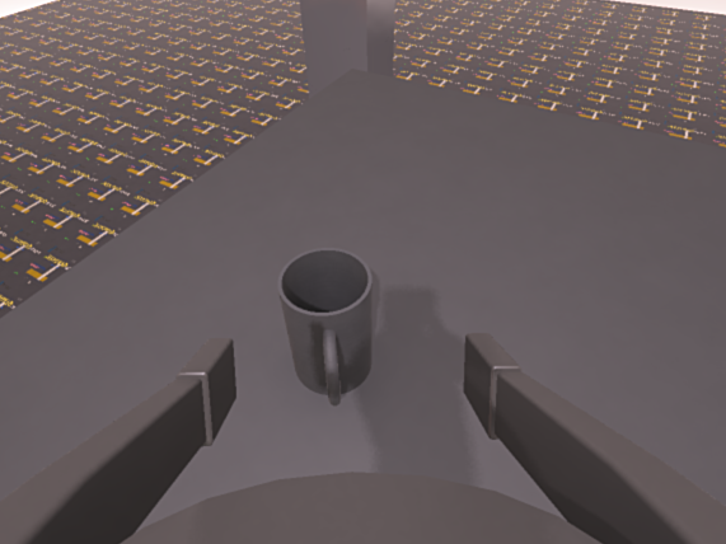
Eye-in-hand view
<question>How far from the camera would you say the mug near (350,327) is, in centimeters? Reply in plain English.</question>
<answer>Along the camera's viewing axis, the mug near (350,327) is 36.6 cm out.</answer>
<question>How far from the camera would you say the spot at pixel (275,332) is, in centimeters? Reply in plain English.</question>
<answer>Along the camera's viewing axis, the spot at pixel (275,332) is 48.0 cm out.</answer>
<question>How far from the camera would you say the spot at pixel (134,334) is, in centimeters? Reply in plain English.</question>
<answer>Along the camera's viewing axis, the spot at pixel (134,334) is 48.0 cm out.</answer>
